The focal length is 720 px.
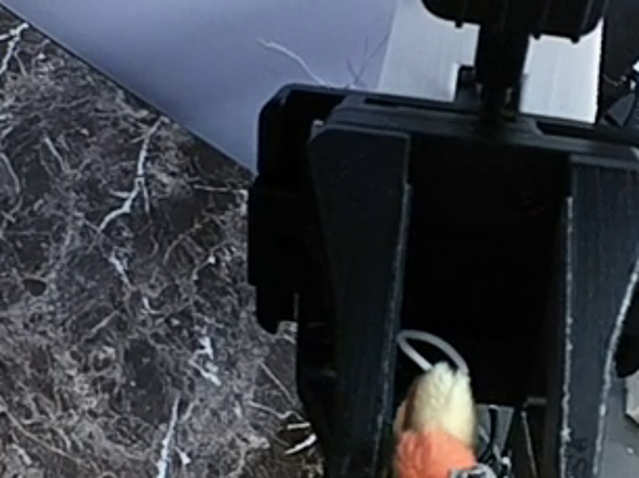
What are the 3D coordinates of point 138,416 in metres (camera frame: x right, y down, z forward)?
(-0.120, 0.116, 0.453)

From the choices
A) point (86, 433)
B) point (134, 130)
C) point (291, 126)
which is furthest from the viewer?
point (134, 130)

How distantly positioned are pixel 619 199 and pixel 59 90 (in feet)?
1.983

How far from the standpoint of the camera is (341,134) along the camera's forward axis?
0.137m

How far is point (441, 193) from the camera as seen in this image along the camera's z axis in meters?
0.153

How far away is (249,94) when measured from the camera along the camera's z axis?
75.3 cm

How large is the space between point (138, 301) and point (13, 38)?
31.4cm

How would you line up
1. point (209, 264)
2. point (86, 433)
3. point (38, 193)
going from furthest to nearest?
1. point (209, 264)
2. point (38, 193)
3. point (86, 433)

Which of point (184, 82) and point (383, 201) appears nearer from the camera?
point (383, 201)

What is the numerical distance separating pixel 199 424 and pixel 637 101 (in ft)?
1.135

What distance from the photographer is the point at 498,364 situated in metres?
0.165

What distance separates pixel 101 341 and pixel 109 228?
112mm

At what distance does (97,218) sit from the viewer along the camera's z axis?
21.90 inches

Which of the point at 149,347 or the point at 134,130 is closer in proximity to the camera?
the point at 149,347

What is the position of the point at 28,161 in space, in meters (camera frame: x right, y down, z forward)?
(-0.237, -0.059, 0.548)

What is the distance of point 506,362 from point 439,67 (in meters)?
0.105

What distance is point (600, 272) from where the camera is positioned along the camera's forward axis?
4.52 inches

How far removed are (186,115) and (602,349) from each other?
712mm

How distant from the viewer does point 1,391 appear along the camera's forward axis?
0.402 m

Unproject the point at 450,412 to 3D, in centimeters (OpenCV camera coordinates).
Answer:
(1.8, 2.5, 10.0)

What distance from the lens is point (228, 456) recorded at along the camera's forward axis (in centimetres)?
47.2

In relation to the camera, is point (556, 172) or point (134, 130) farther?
point (134, 130)

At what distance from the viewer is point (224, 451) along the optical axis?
0.474 m
